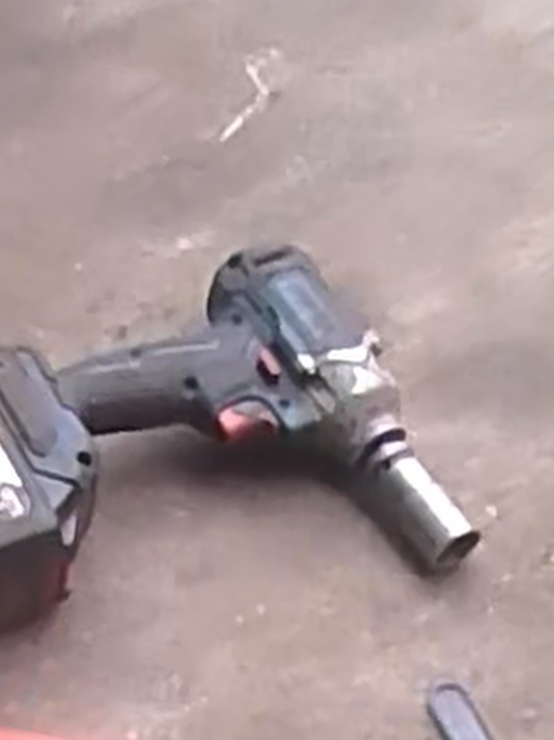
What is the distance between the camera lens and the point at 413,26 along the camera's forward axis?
106.6 cm

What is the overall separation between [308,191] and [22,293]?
0.628 feet

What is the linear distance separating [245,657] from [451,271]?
12.14 inches

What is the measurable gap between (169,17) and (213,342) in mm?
443

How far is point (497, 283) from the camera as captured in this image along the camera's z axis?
0.831 metres

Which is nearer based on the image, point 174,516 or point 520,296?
point 174,516

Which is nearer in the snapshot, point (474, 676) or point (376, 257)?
point (474, 676)

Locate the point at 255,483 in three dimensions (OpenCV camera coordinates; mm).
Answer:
(-11, 57, 684)

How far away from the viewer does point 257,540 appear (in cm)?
67.2

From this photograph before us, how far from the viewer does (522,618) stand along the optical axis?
25.41 inches

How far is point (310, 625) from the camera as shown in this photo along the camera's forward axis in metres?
0.644

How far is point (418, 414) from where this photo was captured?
2.455 feet

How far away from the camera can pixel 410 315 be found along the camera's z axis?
31.92 inches

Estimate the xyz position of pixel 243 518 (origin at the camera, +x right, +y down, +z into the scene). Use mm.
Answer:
(-17, 74, 680)

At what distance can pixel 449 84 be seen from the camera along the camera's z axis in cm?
102.4

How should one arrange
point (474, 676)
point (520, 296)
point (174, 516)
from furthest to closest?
point (520, 296)
point (174, 516)
point (474, 676)

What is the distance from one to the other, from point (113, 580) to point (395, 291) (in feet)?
0.878

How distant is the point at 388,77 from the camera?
102.7 cm

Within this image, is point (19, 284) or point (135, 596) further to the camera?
point (19, 284)

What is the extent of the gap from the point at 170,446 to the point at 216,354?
2.09 inches

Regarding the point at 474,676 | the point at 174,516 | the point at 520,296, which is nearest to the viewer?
the point at 474,676

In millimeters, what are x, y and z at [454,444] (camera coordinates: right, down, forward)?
(94, 40, 734)

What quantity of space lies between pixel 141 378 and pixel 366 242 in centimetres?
21.8
